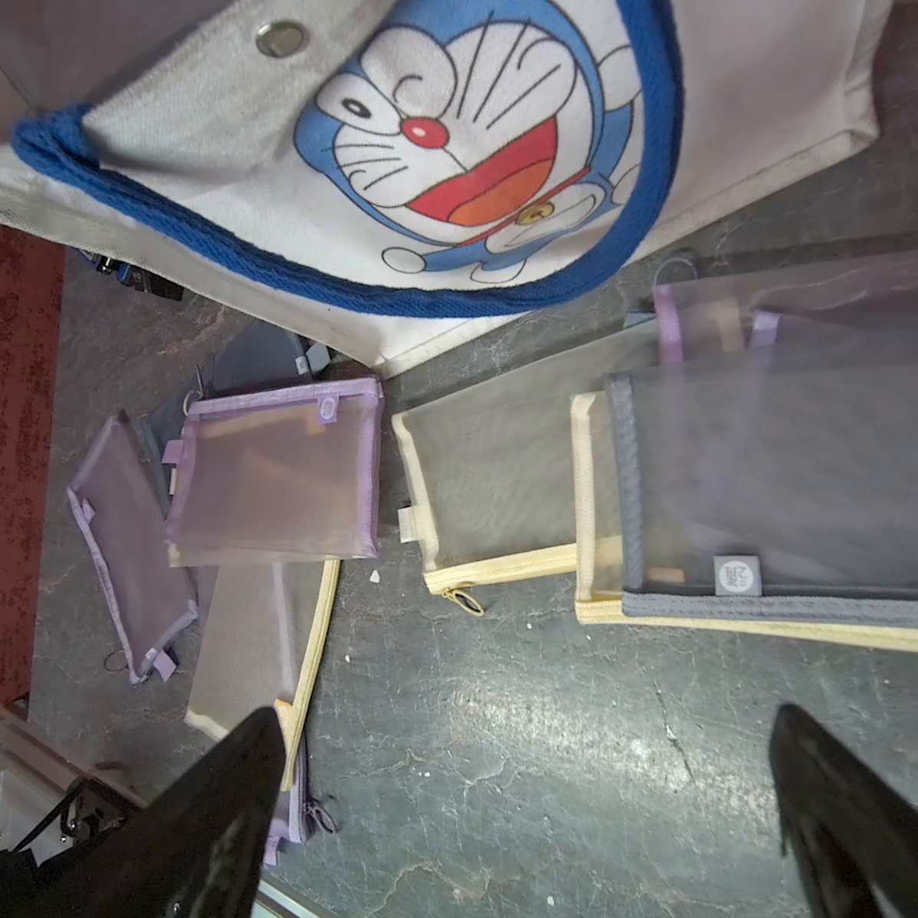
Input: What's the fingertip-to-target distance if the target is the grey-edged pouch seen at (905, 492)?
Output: 23.4 centimetres.
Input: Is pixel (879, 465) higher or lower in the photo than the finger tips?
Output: Higher.
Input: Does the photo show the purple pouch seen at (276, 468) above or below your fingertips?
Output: Above.
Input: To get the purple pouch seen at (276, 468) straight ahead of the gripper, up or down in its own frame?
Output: Down.
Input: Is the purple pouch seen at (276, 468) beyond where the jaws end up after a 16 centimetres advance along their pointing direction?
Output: Yep.
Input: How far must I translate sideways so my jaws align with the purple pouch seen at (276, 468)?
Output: 19.1 centimetres left.
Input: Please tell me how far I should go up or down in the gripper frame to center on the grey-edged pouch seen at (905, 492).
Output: 3.6 centimetres down.
